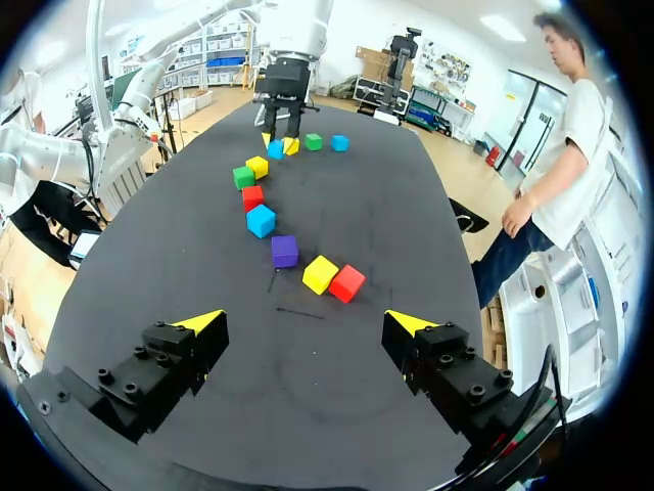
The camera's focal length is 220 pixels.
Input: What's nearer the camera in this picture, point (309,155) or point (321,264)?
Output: Pretty sure it's point (321,264).
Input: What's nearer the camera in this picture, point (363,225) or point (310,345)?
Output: Pretty sure it's point (310,345).
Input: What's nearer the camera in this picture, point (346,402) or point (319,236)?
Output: Pretty sure it's point (346,402).
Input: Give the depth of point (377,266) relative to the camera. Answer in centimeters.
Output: Depth: 30.3 cm.
